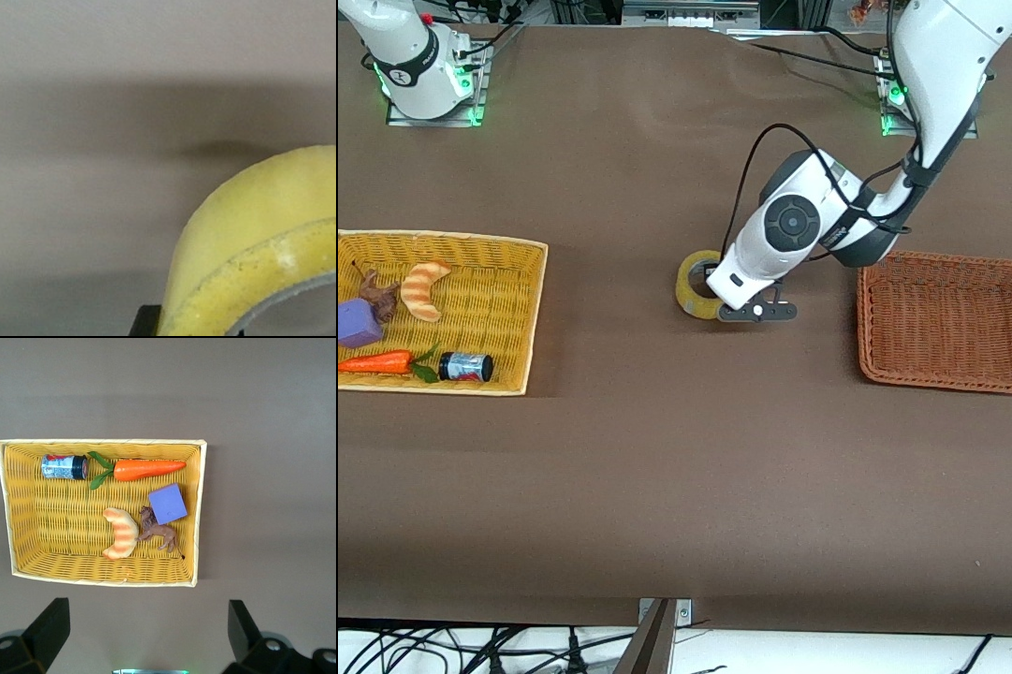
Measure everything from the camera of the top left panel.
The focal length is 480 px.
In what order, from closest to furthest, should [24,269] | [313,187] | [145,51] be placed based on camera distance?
1. [313,187]
2. [145,51]
3. [24,269]

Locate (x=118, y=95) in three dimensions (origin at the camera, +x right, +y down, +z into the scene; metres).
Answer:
(-0.016, -0.025, 0.163)

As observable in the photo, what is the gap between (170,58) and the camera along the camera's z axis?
0.160m

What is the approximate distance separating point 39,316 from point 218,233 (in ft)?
0.310

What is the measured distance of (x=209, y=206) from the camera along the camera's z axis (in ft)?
0.484

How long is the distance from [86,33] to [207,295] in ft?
0.300

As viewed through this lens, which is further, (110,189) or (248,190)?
(110,189)

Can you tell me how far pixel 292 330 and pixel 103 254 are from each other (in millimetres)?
82

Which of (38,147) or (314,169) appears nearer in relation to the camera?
(314,169)

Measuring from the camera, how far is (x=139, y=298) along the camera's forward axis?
18.8 centimetres

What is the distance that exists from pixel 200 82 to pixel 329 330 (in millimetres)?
114

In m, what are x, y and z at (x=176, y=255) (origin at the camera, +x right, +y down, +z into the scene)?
(0.003, 0.027, 0.151)

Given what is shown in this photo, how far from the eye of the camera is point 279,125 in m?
0.168

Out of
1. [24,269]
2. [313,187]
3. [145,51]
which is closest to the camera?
[313,187]

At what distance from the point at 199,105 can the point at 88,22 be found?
4.6cm

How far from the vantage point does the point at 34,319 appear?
0.189 m

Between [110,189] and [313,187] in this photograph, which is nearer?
[313,187]

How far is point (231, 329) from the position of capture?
0.396 feet

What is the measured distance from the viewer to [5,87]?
0.161 metres

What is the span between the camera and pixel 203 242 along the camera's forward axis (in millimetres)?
133

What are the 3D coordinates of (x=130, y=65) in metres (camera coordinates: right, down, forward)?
(-0.012, -0.034, 0.160)

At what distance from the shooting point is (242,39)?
15.8 centimetres

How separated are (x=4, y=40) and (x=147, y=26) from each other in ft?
0.151
